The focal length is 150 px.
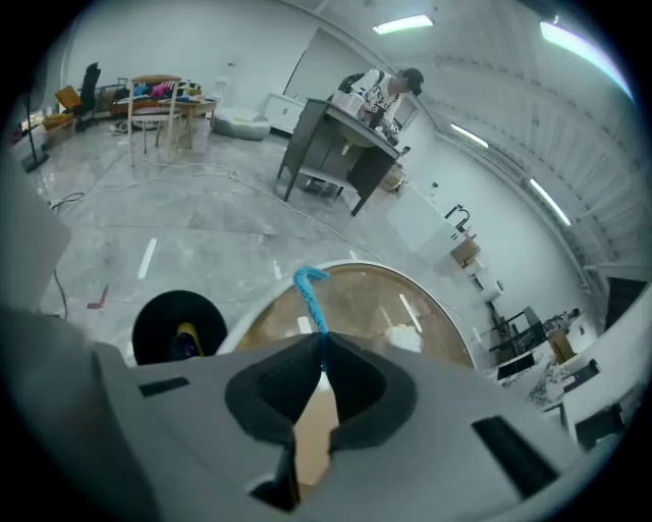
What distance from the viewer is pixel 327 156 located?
1328 mm

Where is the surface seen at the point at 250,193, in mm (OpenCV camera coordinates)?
(-528, -468, 993)

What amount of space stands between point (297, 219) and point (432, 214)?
1.505 metres

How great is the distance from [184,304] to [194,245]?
1.388 ft

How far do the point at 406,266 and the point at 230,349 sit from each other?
1564mm

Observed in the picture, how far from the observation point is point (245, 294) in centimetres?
57.2

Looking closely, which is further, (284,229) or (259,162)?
(259,162)

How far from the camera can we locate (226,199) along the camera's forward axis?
84.8 centimetres

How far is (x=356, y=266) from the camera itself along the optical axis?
0.295 metres

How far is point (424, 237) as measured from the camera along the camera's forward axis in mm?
1583

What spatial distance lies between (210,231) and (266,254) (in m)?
0.310

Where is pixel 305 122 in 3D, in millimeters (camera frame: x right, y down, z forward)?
(-131, -963, 877)

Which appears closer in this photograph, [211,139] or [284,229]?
[284,229]

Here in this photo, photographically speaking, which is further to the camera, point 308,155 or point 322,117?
point 308,155

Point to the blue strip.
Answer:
(311, 296)

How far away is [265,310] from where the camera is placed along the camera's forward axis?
0.163 meters

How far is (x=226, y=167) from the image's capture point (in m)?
1.075

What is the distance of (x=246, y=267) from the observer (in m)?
0.646
